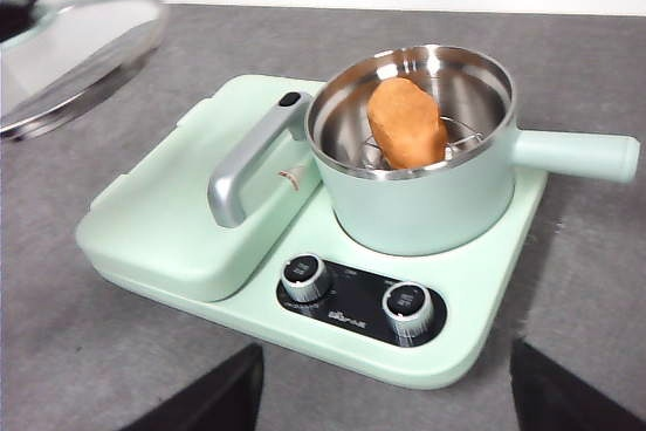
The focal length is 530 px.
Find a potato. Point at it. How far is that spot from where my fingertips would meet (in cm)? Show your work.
Where the fingertips would meet: pixel (388, 359), depth ~ 12.3 cm
Potato: pixel (404, 122), depth ~ 38.6 cm
Forward = object depth - fingertip depth = 38.6 - 12.3 = 26.3 cm
Right of the fingertips ~ 1.4 cm
Down from the fingertips ~ -11.0 cm
Straight-line distance = sqrt(forward**2 + right**2 + down**2) = sqrt(26.3**2 + 1.4**2 + (-11.0)**2) = 28.5 cm
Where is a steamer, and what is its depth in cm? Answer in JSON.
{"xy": [416, 170], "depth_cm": 33.9}
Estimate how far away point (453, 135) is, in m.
0.438
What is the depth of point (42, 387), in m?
0.452
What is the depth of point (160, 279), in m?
0.410
